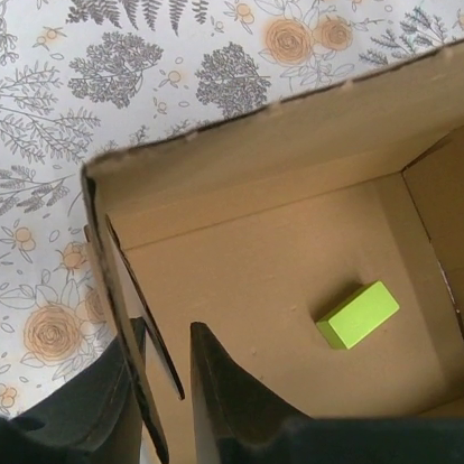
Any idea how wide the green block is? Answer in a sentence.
The green block measures 28 mm across.

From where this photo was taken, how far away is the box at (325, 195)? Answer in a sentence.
The box at (325, 195) has a depth from the camera of 371 mm.

